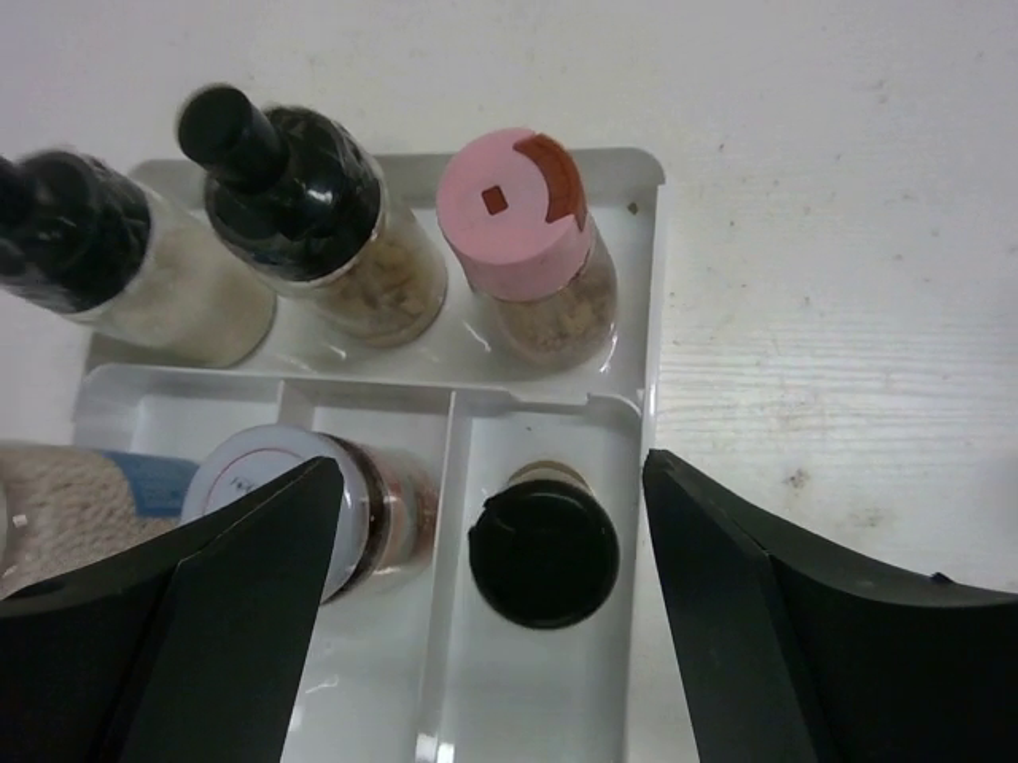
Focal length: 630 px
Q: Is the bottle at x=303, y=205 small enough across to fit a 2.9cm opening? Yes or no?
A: no
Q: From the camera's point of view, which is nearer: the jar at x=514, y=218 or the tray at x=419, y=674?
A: the jar
